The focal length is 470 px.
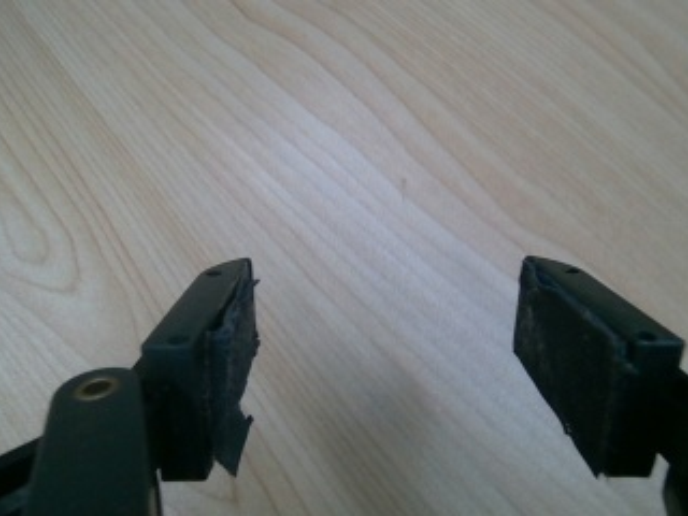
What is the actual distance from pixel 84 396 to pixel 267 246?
89 millimetres

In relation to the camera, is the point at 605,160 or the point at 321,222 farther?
the point at 605,160

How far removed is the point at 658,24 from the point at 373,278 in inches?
7.15

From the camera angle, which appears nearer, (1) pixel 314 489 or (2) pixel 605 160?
(1) pixel 314 489

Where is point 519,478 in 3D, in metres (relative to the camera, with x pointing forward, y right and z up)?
(0.130, 0.049, -0.062)

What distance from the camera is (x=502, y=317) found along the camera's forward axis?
0.15m

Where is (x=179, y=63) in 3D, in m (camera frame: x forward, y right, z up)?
(0.173, -0.061, 0.072)

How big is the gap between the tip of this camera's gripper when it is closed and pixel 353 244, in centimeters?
4.1

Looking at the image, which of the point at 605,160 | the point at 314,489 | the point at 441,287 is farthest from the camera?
the point at 605,160

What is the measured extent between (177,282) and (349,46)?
0.11 metres

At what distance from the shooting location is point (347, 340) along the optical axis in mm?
139

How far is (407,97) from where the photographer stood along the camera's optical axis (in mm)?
177

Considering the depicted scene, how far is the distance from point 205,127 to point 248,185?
0.092 feet

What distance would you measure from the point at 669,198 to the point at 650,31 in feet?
0.28

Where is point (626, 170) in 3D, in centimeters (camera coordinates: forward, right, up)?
(17.4, 10.6, 3.3)

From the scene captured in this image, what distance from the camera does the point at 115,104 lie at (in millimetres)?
163

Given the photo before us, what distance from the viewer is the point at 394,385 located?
13.6cm

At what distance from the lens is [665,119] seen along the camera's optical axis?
185 mm

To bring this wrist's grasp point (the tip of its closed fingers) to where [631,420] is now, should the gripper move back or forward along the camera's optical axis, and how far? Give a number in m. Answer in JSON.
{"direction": "back", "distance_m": 0.044}

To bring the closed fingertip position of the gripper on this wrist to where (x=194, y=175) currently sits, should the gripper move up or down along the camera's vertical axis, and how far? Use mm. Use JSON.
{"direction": "up", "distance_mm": 34}

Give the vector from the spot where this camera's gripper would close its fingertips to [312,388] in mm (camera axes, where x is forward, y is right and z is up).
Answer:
(21, -18, -31)

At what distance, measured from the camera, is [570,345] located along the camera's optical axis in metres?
0.08

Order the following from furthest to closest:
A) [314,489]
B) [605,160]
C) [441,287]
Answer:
[605,160]
[441,287]
[314,489]

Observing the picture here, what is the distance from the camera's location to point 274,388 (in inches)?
5.20

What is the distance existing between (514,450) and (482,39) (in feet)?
0.52

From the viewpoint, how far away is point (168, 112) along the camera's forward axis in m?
0.16

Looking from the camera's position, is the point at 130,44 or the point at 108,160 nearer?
the point at 108,160
